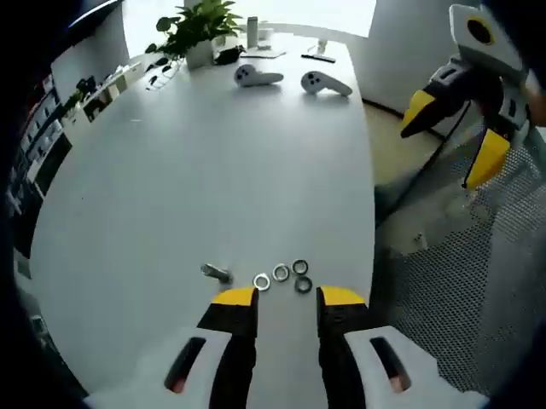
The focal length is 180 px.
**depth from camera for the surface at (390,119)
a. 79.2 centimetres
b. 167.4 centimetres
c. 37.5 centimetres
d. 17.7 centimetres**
b

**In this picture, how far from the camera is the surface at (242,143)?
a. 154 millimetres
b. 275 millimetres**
b

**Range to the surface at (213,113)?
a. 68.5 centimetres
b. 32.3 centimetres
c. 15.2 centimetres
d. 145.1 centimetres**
b

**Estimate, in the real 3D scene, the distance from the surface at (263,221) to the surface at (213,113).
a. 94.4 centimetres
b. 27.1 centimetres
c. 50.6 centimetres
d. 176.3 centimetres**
b

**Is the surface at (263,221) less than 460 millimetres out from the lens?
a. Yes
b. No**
a

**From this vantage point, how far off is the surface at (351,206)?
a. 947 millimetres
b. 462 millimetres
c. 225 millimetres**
c

